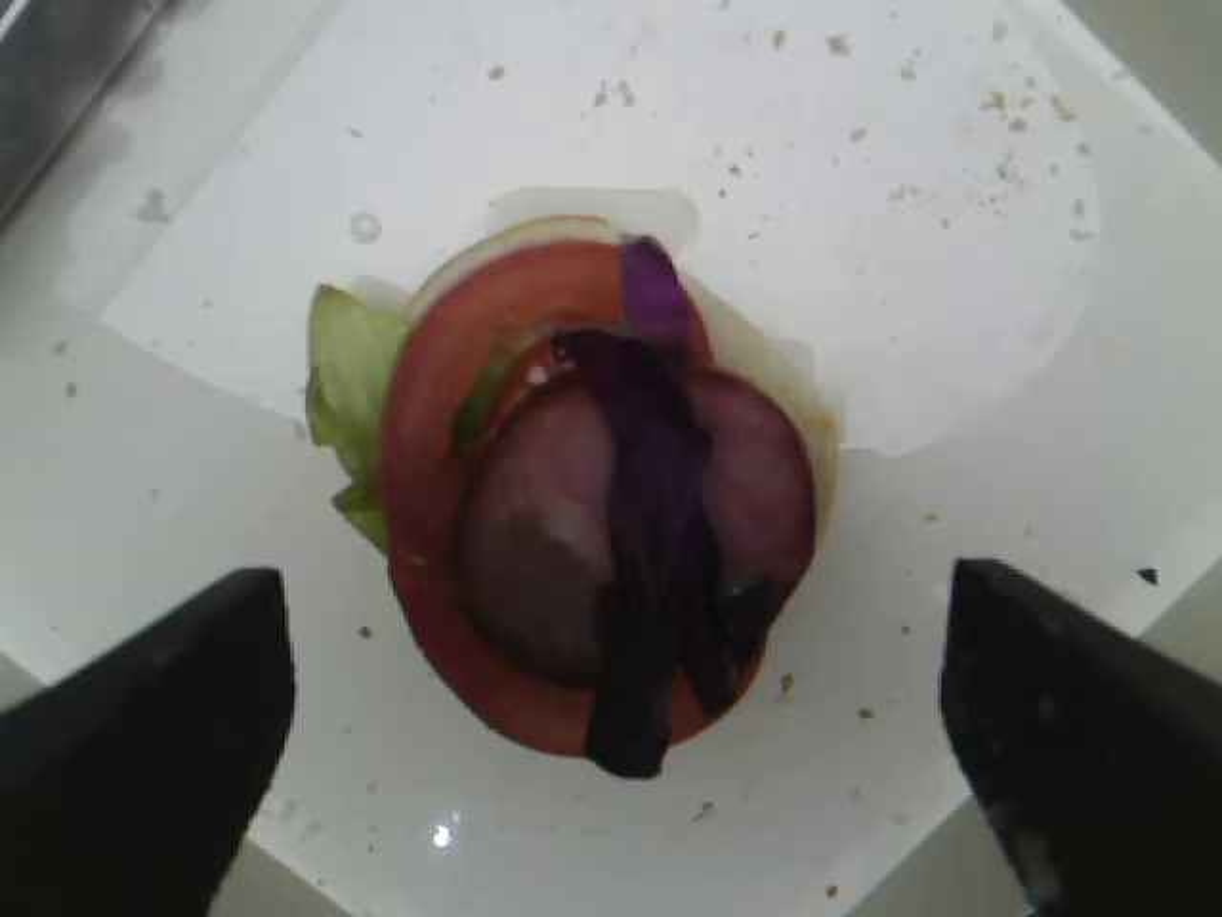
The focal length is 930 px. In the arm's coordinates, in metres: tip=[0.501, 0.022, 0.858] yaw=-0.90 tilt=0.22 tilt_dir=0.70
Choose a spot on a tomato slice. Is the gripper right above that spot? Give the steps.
Tomato slice: pixel (558, 281)
Where the gripper would land: (619, 567)
Error right in the image: about -0.009 m
Error up in the image: about 0.044 m
Image right, in the arm's axes = (cos(yaw), sin(yaw)) = (cos(-0.90), sin(-0.90)) = (0.622, -0.783)
Image up, in the arm's axes = (-sin(yaw), cos(yaw)) = (0.783, 0.622)
Move = error right * image right + error up * image up = -0.009 * (0.622, -0.783) + 0.044 * (0.783, 0.622) = (0.029, 0.034) m
Target = tip + move = (0.501, 0.022) + (0.029, 0.034) = (0.530, 0.056) m
Length of the move = sqrt(0.029^2 + 0.034^2) = 0.045 m
Lined up (within 0.02 m)? 0.045 >= 0.02, so no
